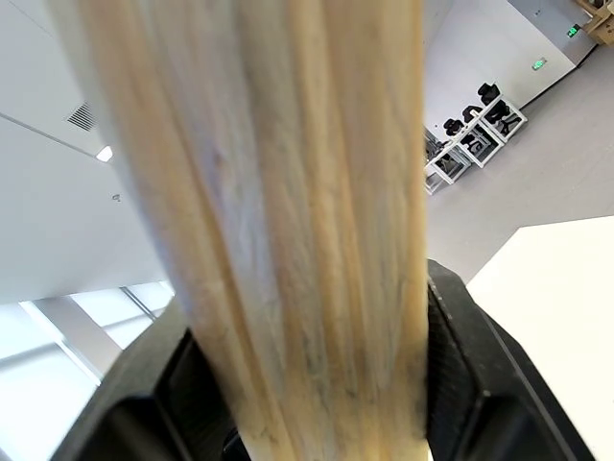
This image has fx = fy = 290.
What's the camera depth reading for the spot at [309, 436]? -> 2.7 in
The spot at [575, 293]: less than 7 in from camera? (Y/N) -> N
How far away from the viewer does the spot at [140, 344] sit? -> 2.3 in
